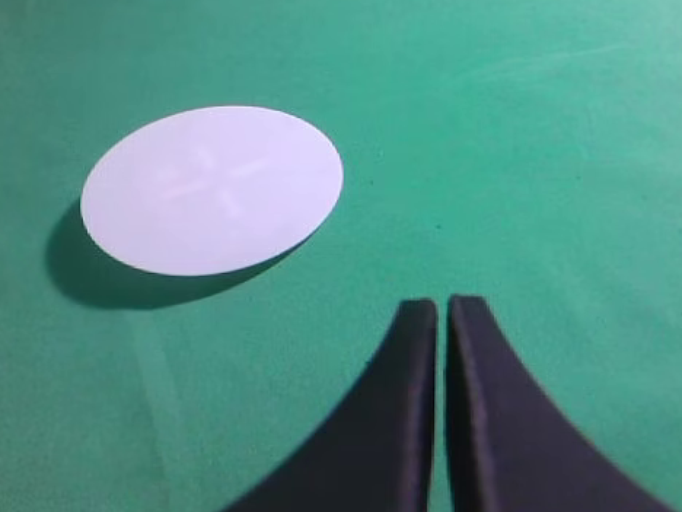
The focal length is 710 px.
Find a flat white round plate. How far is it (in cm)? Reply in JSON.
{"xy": [213, 190], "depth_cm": 34.1}
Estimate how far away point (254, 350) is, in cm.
27.7
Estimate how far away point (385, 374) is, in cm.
9.0
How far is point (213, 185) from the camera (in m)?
0.344
